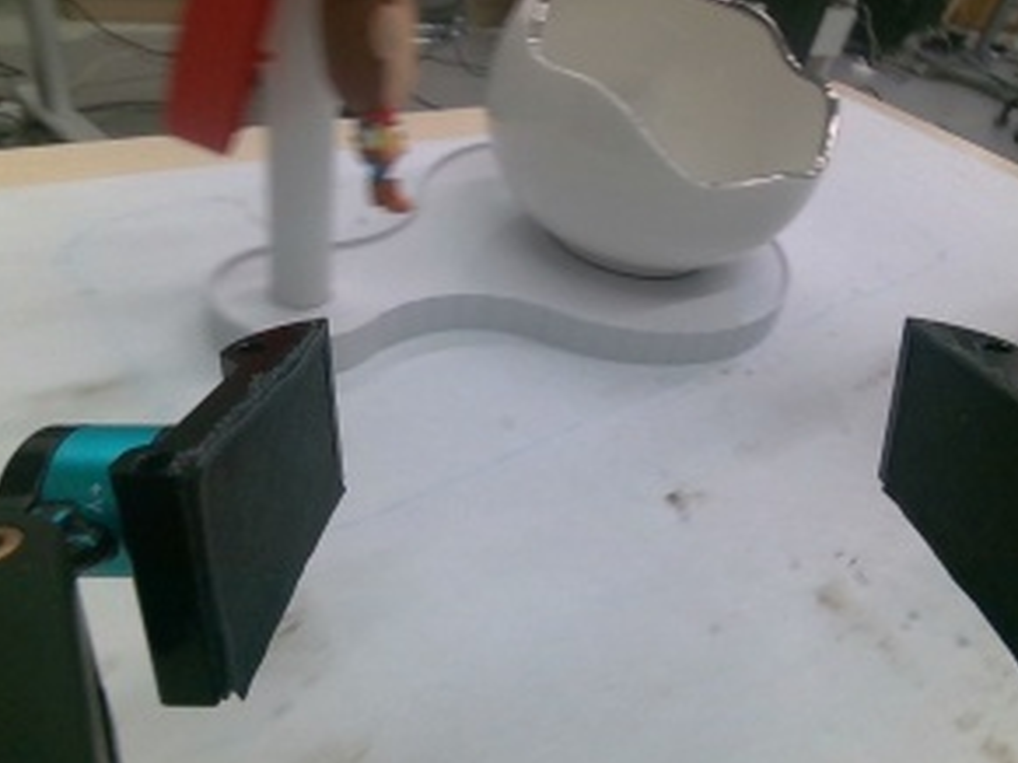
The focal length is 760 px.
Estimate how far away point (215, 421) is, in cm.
7.3
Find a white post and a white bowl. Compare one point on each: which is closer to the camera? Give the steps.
White post: pixel (302, 103), depth: about 21.3 cm
White bowl: pixel (701, 110), depth: about 34.1 cm
Depths: 21.3 < 34.1
Closer: white post
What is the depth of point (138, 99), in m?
1.762
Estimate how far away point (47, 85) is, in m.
1.510
